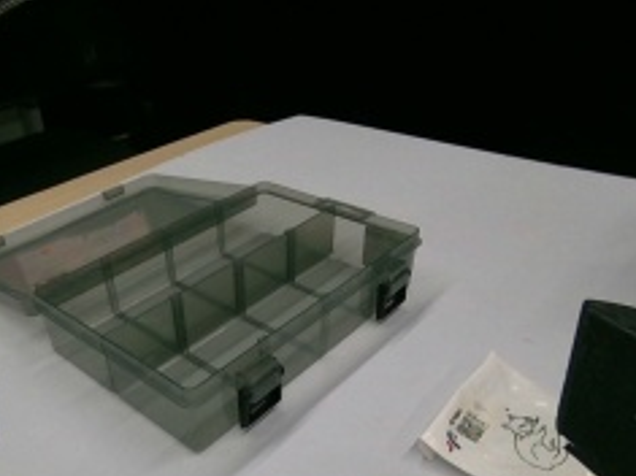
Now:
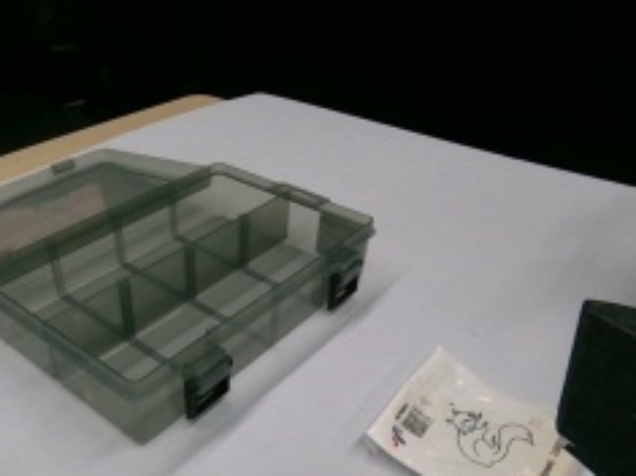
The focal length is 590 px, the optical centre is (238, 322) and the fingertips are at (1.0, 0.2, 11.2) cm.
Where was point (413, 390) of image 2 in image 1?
[467, 396]
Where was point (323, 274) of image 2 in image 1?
[370, 285]
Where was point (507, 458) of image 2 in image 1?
[567, 461]
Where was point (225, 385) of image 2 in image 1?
[278, 393]
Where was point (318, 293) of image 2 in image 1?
[365, 304]
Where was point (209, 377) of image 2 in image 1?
[262, 385]
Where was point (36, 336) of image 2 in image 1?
[95, 350]
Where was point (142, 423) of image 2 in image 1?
[197, 431]
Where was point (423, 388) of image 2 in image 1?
[477, 393]
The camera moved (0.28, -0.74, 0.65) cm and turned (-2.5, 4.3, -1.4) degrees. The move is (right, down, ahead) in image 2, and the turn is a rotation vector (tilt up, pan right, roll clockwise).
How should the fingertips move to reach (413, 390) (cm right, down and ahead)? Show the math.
Same point in image 1: (467, 396)
Lens distortion: small, but the parallax is too slight for a reliable depth
Depth ≈ 28.6 cm
Right of the camera = (x - centre x) · depth / focal length = (413 - 238) · 28.6 / 590 = 8.5 cm
Down from the camera = (y - centre y) · depth / focal length = (390 - 322) · 28.6 / 590 = 3.3 cm
From the fingertips = (right, down, depth) - fingertips = (8.5, 3.3, 28.6) - (1.0, 0.2, 11.2) = (7.5, 3.1, 17.4) cm
Would closing now pinch that exact spot? no
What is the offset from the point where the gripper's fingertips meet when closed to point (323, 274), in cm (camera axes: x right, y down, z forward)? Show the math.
Same point in image 1: (370, 285)
Lens distortion: small, but the parallax is too slight for a reliable depth
Depth ≈ 33.2 cm
Right of the camera = (x - centre x) · depth / focal length = (323 - 238) · 33.2 / 590 = 4.8 cm
Down from the camera = (y - centre y) · depth / focal length = (274 - 322) · 33.2 / 590 = -2.7 cm
From the fingertips = (right, down, depth) - fingertips = (4.8, -2.7, 33.2) - (1.0, 0.2, 11.2) = (3.8, -2.9, 22.0) cm
Would closing now pinch that exact spot? no
